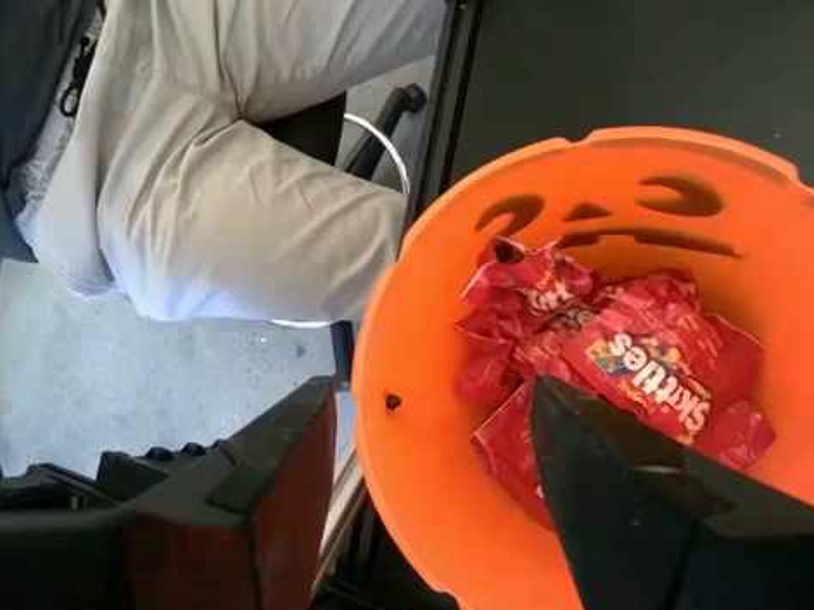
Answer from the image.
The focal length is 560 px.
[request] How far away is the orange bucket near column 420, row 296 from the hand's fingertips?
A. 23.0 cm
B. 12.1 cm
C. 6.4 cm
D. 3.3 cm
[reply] B
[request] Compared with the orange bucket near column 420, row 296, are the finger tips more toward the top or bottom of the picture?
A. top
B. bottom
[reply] B
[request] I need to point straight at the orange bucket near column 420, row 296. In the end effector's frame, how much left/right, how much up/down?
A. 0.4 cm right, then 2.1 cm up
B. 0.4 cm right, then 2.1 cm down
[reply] B
